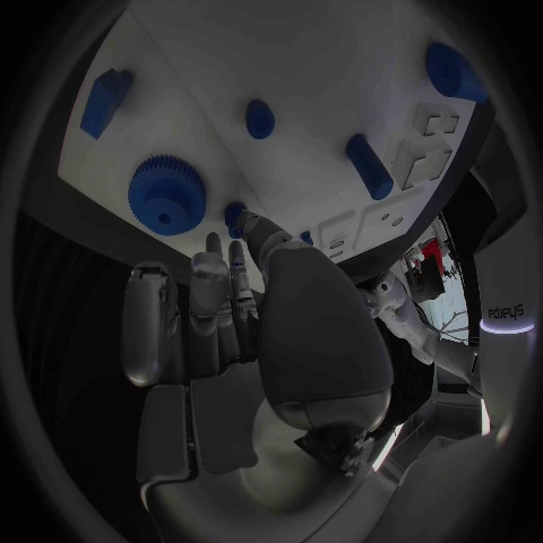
Prompt: is the point at x=222, y=179 more distant from the lens than the point at x=343, y=140
Response: Yes

Prompt: Let me know whether the blue gear at x=165, y=194 is farther from the camera than 200 mm.
Response: No

Prompt: Which is closer to the camera if you compare the point at x=166, y=143 and the point at x=156, y=247? Tell me briefly.
Response: The point at x=166, y=143 is the nearer one.

